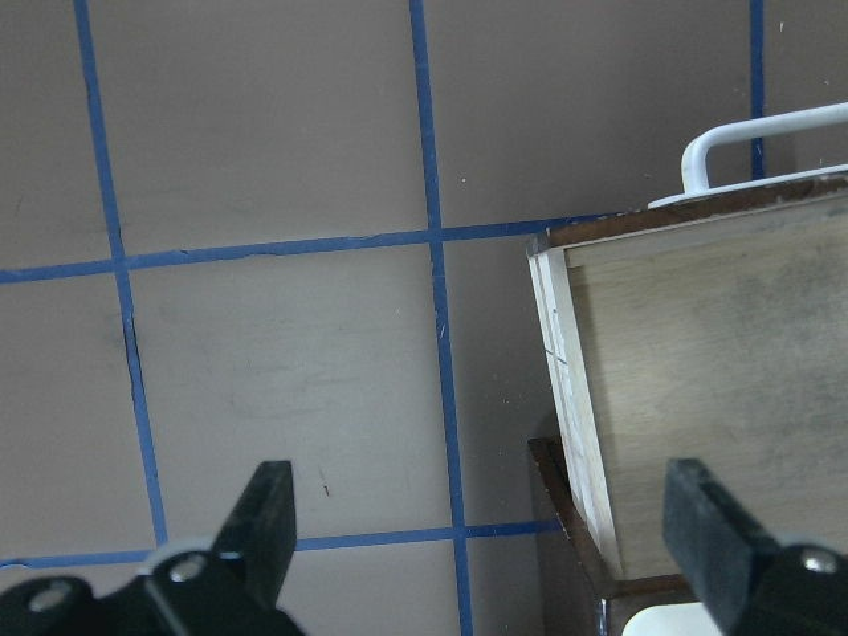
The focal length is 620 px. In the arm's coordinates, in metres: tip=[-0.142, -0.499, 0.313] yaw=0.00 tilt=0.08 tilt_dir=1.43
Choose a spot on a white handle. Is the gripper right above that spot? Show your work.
White handle: at (802, 119)
Spot straight below the gripper: (455, 313)
Error right in the image ≈ 0.170 m
Error up in the image ≈ 0.114 m
Image right, in the arm's axes = (cos(yaw), sin(yaw)) = (cos(0.00), sin(0.00)) = (1.000, 0.000)
Image up, in the arm's axes = (-sin(yaw), cos(yaw)) = (0.000, 1.000)
Move = error right × image right + error up × image up = 0.170 × (1.000, 0.000) + 0.114 × (0.000, 1.000) = (0.170, 0.114) m
Target = tip + move = (-0.142, -0.499) + (0.170, 0.114) = (0.028, -0.385) m
Distance to move = √(0.170² + 0.114²) = 0.205 m
Lined up (within 0.02 m)? 0.205 ≥ 0.02, so no
